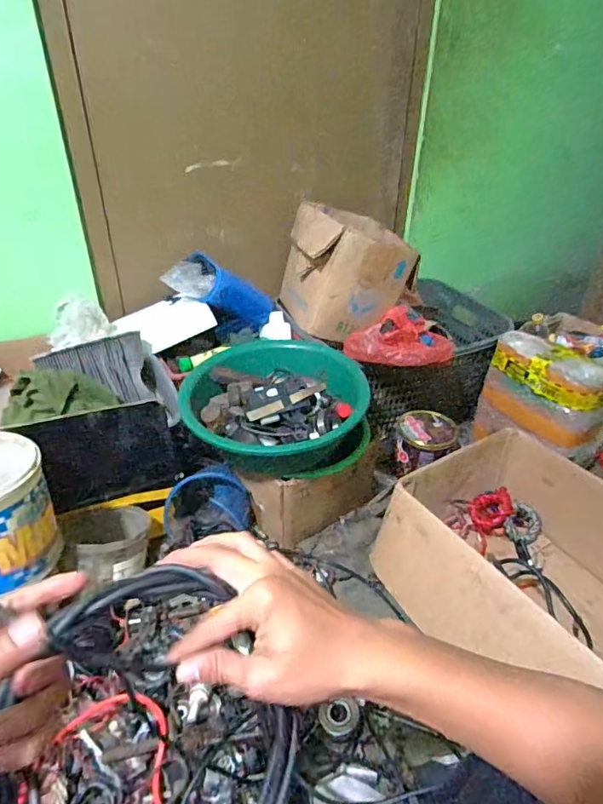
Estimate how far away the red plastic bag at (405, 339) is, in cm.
106.2
